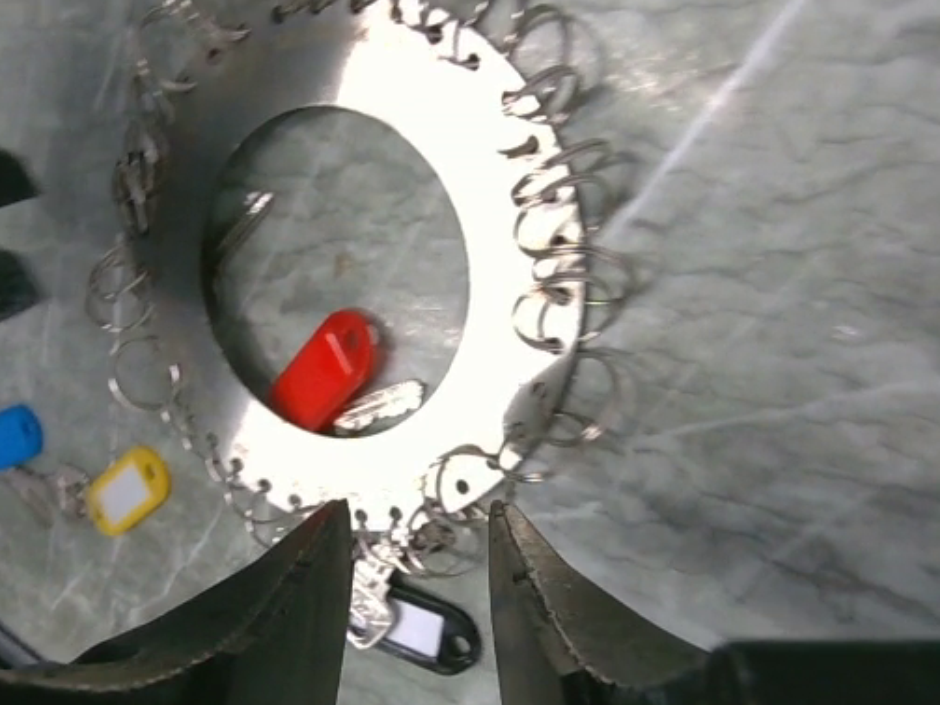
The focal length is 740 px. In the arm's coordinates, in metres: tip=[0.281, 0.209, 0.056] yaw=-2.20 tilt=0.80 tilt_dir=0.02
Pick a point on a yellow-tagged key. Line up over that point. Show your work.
Yellow-tagged key: pixel (133, 487)
Where the gripper would land: (513, 462)
Gap right in the picture ≈ -0.151 m
Gap up in the picture ≈ -0.034 m
Picture right, in the arm's axes = (cos(yaw), sin(yaw)) = (cos(-2.20), sin(-2.20)) = (-0.589, -0.808)
Picture up, in the arm's axes = (-sin(yaw), cos(yaw)) = (0.808, -0.589)
Move = gap right * picture right + gap up * picture up = -0.151 * (-0.589, -0.808) + (-0.034) * (0.808, -0.589) = (0.061, 0.142) m
Target = tip + move = (0.281, 0.209) + (0.061, 0.142) = (0.342, 0.351) m
Distance to move = sqrt(0.061^2 + 0.142^2) = 0.155 m
Lined up already (within 0.02 m)? 0.155 >= 0.02, so no
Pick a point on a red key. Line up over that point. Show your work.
Red key: pixel (336, 364)
Where the gripper would land: (513, 462)
Gap right in the picture ≈ -0.051 m
Gap up in the picture ≈ 0.021 m
Picture right, in the arm's axes = (cos(yaw), sin(yaw)) = (cos(-2.20), sin(-2.20)) = (-0.589, -0.808)
Picture up, in the arm's axes = (-sin(yaw), cos(yaw)) = (0.808, -0.589)
Move = gap right * picture right + gap up * picture up = -0.051 * (-0.589, -0.808) + 0.021 * (0.808, -0.589) = (0.047, 0.029) m
Target = tip + move = (0.281, 0.209) + (0.047, 0.029) = (0.328, 0.238) m
Distance to move = sqrt(0.047^2 + 0.029^2) = 0.055 m
Lined up already (within 0.02 m)? 0.055 >= 0.02, so no
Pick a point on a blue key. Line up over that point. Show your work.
Blue key: pixel (8, 439)
Where the gripper would land: (513, 462)
Gap right in the picture ≈ -0.228 m
Gap up in the picture ≈ -0.027 m (as if seen from straight overhead; perspective puts the point's pixel above the landing spot)
Picture right, in the arm's axes = (cos(yaw), sin(yaw)) = (cos(-2.20), sin(-2.20)) = (-0.589, -0.808)
Picture up, in the arm's axes = (-sin(yaw), cos(yaw)) = (0.808, -0.589)
Move = gap right * picture right + gap up * picture up = -0.228 * (-0.589, -0.808) + (-0.027) * (0.808, -0.589) = (0.112, 0.200) m
Target = tip + move = (0.281, 0.209) + (0.112, 0.200) = (0.393, 0.409) m
Distance to move = sqrt(0.112^2 + 0.200^2) = 0.229 m
Lined up already (within 0.02 m)? 0.229 >= 0.02, so no
